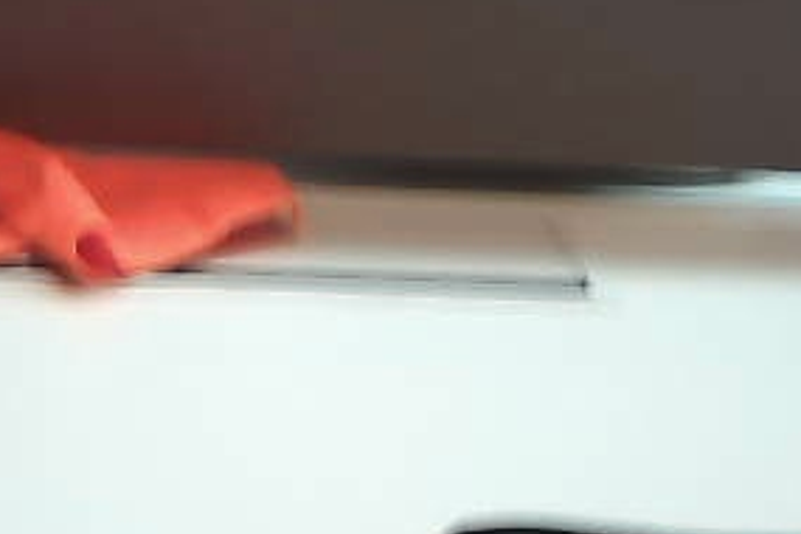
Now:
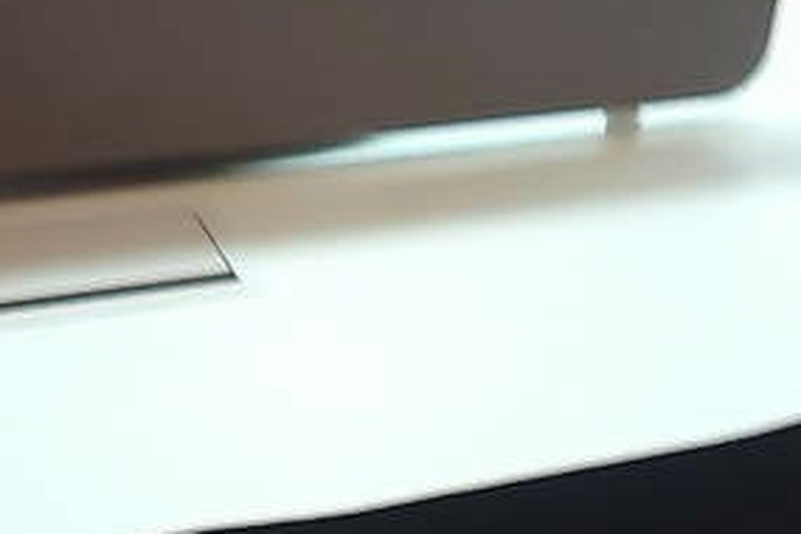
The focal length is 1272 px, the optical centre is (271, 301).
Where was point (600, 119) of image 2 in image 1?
out of view
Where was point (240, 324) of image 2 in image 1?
[585, 339]
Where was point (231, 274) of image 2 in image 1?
[583, 289]
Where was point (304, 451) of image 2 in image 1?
[664, 471]
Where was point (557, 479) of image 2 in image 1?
out of view
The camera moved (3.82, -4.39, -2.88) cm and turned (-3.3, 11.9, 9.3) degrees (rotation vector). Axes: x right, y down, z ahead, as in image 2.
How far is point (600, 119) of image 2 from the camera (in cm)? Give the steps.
Same point in image 1: out of view, so can't triangulate
Depth by eye ≈ 90.1 cm
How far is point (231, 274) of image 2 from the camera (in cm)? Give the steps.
Same point in image 1: (583, 289)
Lens distortion: small
Without the rotation = (583, 289) rotated by (3.3, -11.9, -9.3) degrees = (303, 189)
Shift in y = 189 - 274 = -85 px
Pixels from centre = 189 - 301 = -112 px
Depth = (focal length · move down - pixels from centre · move ahead) / shift = (1272 · (-4.39) - (-112) · (-2.88)) / (-85) = (-5584.08 - 322.56) / (-85) = -5906.64 / (-85) = 69.5 cm
